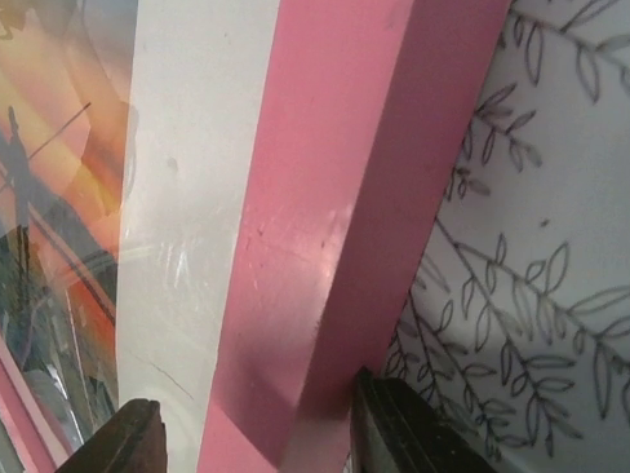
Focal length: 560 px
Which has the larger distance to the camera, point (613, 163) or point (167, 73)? Point (167, 73).
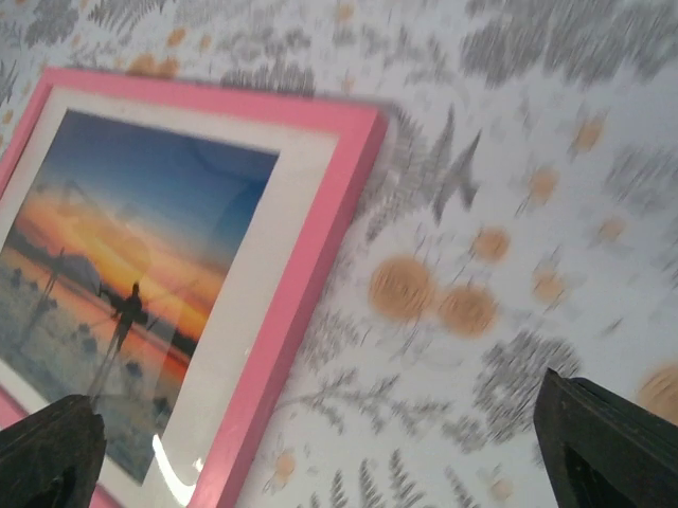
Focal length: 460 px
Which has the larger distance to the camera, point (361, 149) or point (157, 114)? Point (157, 114).
